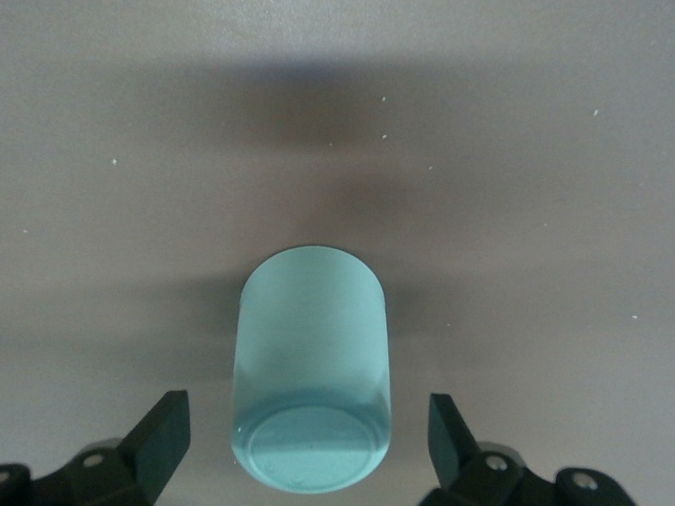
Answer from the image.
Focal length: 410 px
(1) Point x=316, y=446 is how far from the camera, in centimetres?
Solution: Its depth is about 13.7 cm.
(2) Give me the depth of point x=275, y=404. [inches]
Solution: Depth: 5.2 in.
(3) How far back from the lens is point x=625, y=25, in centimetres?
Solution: Somewhere near 15.6 cm.
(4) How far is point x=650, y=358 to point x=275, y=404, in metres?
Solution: 0.227 m or so.
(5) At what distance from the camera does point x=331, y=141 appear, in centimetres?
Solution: 17.3 cm or so.
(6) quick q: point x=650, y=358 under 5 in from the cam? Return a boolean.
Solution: False
